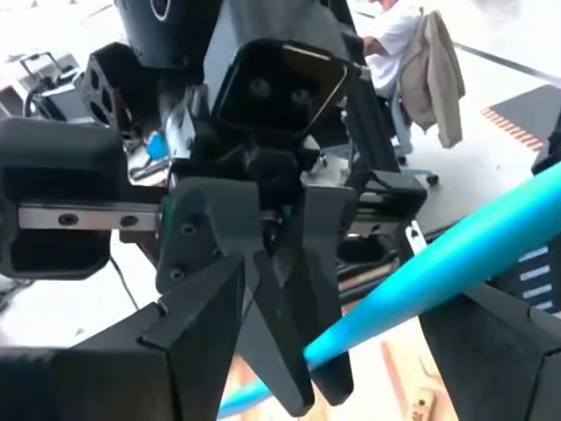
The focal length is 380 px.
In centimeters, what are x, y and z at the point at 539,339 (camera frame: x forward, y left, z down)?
(6.0, -4.3, 2.1)

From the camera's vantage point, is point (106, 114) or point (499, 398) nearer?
point (499, 398)

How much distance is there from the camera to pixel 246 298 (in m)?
0.123

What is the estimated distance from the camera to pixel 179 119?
0.186m

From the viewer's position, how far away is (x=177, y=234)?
0.135m

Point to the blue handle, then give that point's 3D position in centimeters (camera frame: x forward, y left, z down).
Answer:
(479, 253), at (6.8, -3.7, 0.8)

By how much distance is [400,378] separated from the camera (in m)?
0.475

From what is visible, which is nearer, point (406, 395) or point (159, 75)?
point (159, 75)

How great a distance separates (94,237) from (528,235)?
0.490 feet

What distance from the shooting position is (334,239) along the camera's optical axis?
14.8 cm

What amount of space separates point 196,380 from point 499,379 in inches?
2.19

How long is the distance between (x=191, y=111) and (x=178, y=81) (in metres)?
0.050

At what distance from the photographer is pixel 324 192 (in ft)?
0.510

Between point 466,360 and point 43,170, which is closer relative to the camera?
point 466,360

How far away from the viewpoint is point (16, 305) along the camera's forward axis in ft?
11.206

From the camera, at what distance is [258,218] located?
0.442 ft

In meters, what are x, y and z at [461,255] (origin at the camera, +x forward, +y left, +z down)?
(0.070, -0.034, 0.009)

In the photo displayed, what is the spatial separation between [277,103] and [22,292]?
428.8 centimetres
